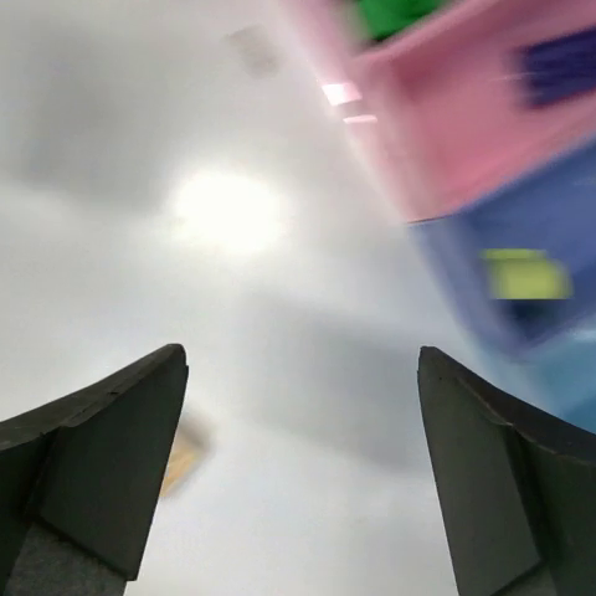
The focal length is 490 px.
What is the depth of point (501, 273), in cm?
24.8
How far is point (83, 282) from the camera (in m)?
0.288
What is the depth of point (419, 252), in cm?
28.5
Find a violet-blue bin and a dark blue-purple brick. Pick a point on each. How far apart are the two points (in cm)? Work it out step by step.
Violet-blue bin: pixel (457, 248), depth ≈ 25.3 cm
Dark blue-purple brick: pixel (575, 62), depth ≈ 26.8 cm
Offset across the image ≈ 12.7 cm
Depth offset = 26.8 - 25.3 = 1.5 cm
Total distance = √(offset across the image² + depth offset²) = √(12.7² + 1.5²) = 12.8 cm
